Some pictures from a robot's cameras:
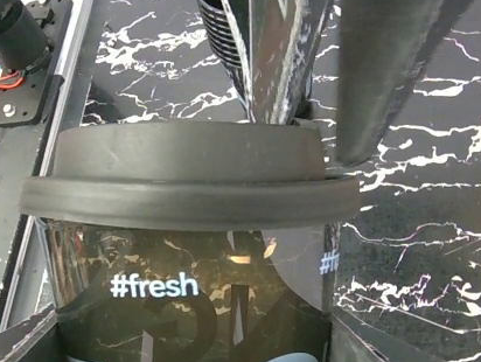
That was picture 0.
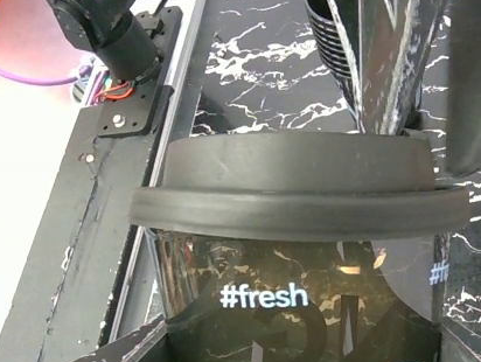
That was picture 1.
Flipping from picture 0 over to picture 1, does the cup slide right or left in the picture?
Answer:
right
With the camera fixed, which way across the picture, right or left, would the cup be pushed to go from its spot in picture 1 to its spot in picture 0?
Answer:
left
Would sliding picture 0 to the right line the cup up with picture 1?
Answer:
yes
